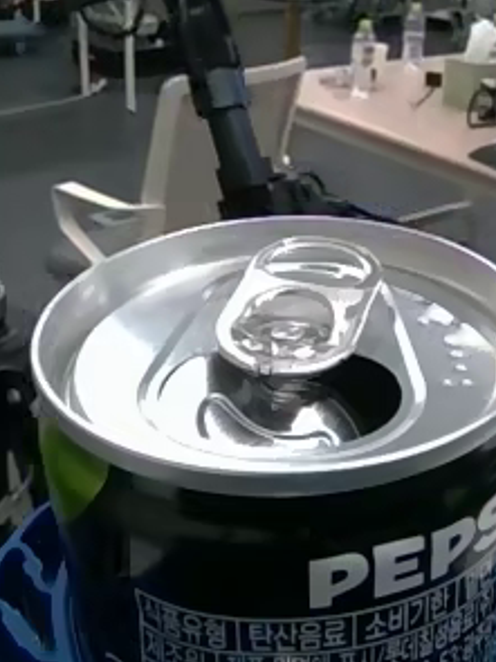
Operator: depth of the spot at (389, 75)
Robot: Approximately 261.1 centimeters.
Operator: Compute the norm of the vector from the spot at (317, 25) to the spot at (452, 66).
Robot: Best guess: 525.7 centimeters.
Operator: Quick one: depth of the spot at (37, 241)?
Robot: Estimated at 332.5 centimeters.
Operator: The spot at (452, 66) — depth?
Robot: Somewhere near 226.3 centimeters.
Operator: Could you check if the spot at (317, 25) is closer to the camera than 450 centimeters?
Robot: No.
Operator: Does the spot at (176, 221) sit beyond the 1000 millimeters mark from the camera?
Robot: Yes.
